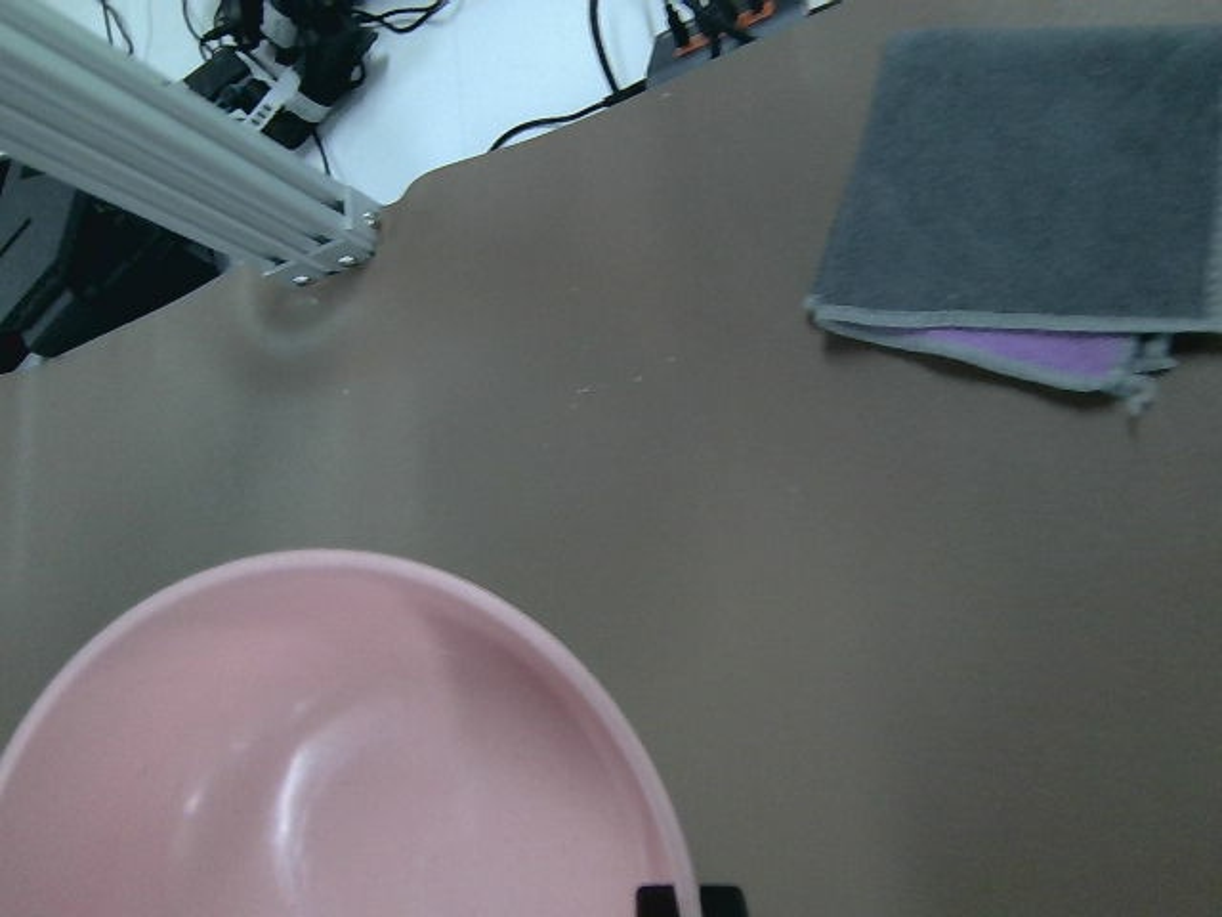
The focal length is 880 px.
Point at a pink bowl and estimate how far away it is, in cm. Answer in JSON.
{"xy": [308, 734], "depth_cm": 19.6}
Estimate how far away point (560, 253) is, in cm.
41.6
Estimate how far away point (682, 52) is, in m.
0.48
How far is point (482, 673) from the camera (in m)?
0.19
